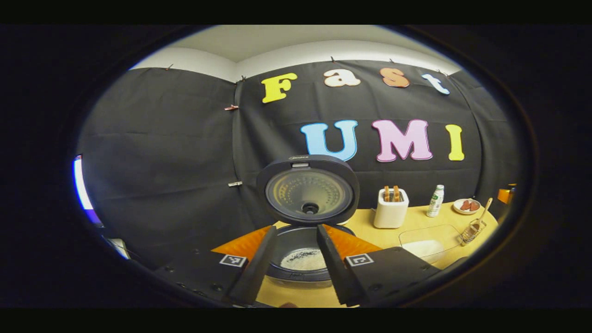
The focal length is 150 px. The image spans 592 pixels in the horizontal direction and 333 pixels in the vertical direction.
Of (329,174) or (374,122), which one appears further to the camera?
(374,122)

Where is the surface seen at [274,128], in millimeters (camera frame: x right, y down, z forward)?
(-148, -311, 977)

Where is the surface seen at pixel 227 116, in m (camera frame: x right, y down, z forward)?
(-0.554, -0.475, 1.026)

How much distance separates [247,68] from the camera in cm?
106.0

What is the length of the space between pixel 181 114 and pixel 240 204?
2.992 feet

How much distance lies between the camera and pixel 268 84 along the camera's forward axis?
0.973 m

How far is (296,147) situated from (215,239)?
97.2 cm

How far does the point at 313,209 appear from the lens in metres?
0.379

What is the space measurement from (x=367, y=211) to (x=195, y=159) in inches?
44.98

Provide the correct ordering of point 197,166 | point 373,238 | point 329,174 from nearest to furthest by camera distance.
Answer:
1. point 329,174
2. point 373,238
3. point 197,166

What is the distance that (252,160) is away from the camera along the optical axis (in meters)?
1.066

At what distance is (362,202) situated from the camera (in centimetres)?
80.9

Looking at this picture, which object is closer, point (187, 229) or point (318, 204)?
point (318, 204)

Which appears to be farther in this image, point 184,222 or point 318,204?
point 184,222

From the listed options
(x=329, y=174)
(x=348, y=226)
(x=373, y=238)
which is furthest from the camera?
(x=348, y=226)

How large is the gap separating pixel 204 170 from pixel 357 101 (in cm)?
111.4

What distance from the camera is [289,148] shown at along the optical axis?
3.128 ft

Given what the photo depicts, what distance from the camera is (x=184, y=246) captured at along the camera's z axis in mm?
634

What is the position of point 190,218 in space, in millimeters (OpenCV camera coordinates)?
(-695, 371, 739)

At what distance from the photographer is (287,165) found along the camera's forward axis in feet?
0.972

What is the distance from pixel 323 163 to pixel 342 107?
0.700 metres

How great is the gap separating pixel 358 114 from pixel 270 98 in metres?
0.640

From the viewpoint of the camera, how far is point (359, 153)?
2.596 ft
